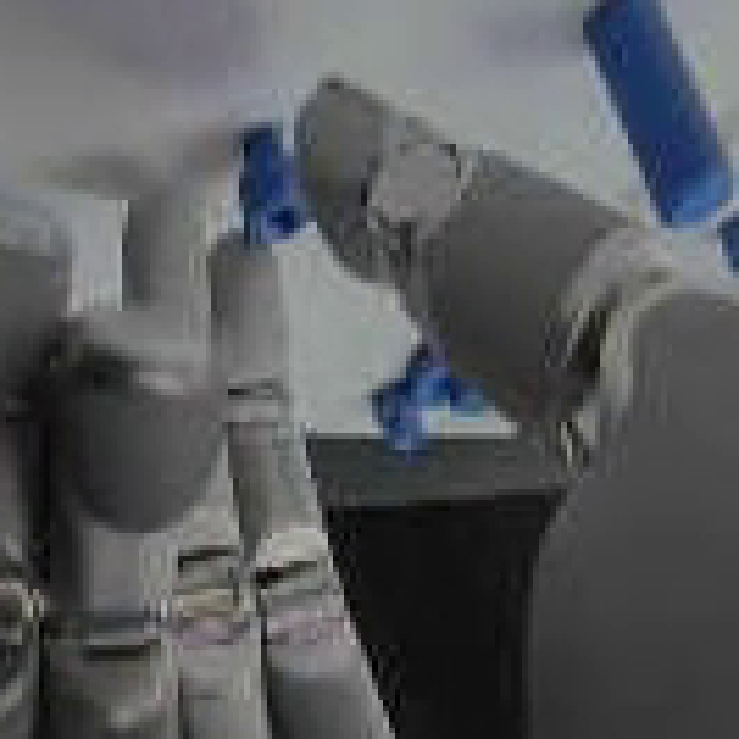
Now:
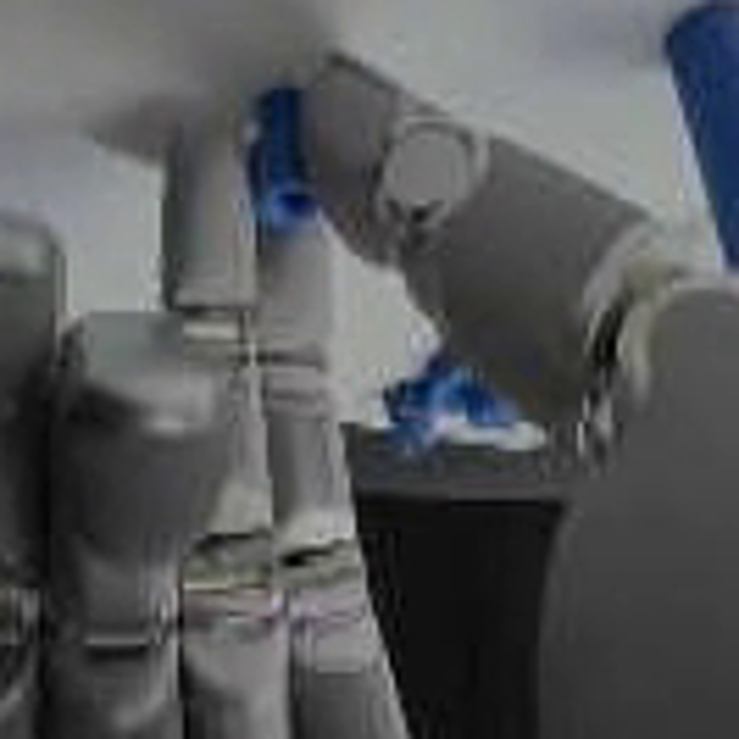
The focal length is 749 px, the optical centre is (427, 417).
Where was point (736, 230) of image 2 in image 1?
[660, 181]
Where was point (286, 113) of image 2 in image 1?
[266, 148]
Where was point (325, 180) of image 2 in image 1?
[318, 199]
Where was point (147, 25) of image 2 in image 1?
[138, 81]
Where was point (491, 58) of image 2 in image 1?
[435, 67]
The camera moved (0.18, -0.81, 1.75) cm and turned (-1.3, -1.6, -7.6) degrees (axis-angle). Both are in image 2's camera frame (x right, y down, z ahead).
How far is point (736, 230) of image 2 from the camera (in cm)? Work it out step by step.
In image 1: (660, 181)
Lens distortion: too large to triangulate
Depth by eye ≈ 10.9 cm
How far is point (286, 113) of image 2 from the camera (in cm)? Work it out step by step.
In image 1: (266, 148)
Lens distortion: too large to triangulate
Depth by eye ≈ 11.8 cm
